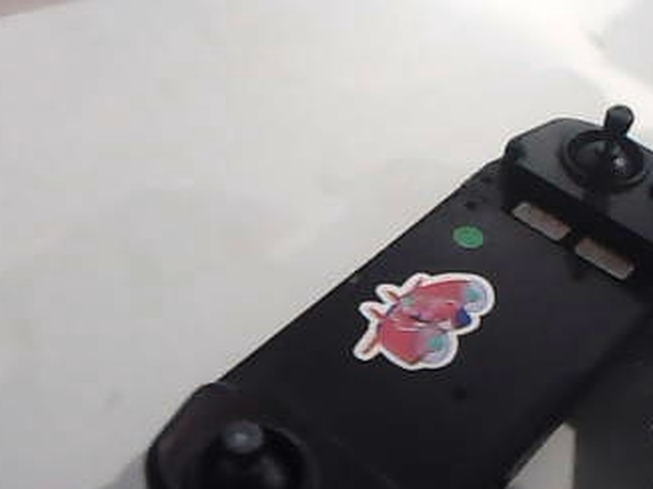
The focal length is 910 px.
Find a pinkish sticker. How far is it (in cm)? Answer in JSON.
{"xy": [427, 317], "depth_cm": 28.3}
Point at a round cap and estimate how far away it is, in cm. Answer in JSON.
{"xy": [249, 461], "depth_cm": 22.4}
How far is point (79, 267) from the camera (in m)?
0.300
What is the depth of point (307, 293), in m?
0.314
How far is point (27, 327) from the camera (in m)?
0.284
